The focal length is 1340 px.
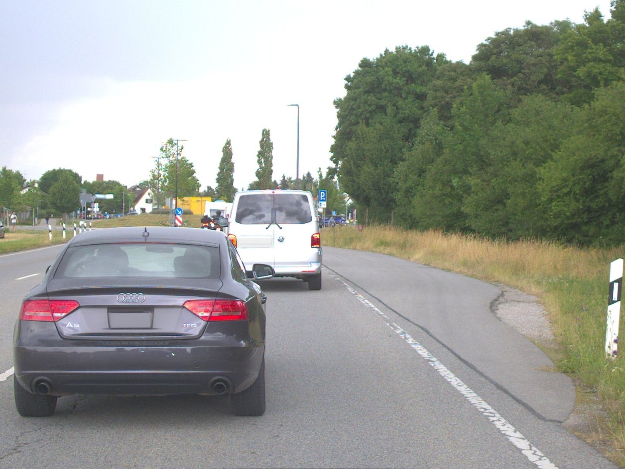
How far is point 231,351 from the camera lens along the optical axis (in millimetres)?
8878

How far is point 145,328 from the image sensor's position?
8.87 m

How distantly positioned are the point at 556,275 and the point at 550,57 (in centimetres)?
4665

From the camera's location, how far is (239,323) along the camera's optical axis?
29.4 feet

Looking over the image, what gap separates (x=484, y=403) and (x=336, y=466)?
2.96m

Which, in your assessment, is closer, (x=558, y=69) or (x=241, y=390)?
(x=241, y=390)

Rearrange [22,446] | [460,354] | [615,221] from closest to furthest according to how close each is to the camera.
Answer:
[22,446] < [460,354] < [615,221]

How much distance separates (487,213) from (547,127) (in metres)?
7.76

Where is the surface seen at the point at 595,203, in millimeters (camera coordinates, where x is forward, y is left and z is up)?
(44143, -9315, 1007)

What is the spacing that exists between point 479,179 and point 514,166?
81.8 inches

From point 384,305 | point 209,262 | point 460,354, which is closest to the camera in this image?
point 209,262

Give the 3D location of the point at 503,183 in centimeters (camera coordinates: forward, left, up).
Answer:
(5612, -800, 211)

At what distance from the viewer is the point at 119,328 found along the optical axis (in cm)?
885

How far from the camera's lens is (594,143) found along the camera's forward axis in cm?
4493

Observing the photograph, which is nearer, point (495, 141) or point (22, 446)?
point (22, 446)

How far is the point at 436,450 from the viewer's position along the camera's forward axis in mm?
8613

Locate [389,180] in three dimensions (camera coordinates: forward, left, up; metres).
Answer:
(79.46, -4.56, 3.19)

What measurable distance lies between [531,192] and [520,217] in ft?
10.8

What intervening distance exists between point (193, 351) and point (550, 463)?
7.87ft

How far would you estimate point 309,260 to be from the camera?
82.8ft

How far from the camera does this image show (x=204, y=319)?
8.87 meters

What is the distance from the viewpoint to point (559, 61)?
78097 mm

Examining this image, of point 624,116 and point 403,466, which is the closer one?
point 403,466
